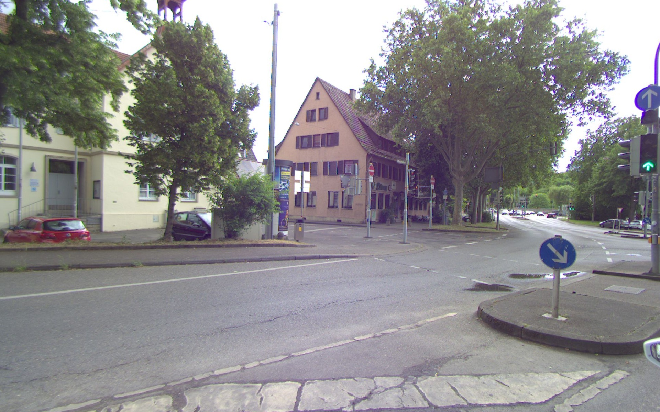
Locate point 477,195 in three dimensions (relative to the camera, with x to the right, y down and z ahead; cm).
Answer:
(1923, -161, 4476)

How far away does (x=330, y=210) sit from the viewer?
34140 mm

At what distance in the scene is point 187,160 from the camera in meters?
10.3

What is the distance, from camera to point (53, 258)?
24.1 ft

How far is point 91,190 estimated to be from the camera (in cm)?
2141

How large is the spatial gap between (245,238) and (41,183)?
16647 mm

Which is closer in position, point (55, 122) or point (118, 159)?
point (55, 122)

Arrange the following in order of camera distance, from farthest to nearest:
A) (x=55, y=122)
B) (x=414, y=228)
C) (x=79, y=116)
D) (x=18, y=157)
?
(x=414, y=228)
(x=18, y=157)
(x=55, y=122)
(x=79, y=116)

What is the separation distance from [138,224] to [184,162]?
1396cm

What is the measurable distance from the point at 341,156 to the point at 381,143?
18.7 feet

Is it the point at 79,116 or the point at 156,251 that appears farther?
the point at 79,116

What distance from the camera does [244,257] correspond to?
8968mm

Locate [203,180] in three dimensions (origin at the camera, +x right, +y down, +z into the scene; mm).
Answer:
(-4264, -882, 11183)

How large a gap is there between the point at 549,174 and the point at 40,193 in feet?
194

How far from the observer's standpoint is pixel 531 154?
34.6 m

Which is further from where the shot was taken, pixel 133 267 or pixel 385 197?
pixel 385 197

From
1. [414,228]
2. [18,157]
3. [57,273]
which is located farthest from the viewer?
[414,228]

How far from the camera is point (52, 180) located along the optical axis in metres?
20.9

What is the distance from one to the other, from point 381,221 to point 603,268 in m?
22.4

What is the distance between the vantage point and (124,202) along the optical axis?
827 inches

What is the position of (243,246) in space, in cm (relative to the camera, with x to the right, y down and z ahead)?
(-268, 111, 1023)

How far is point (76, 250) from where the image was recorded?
8397mm

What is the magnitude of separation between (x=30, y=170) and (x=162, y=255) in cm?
1767
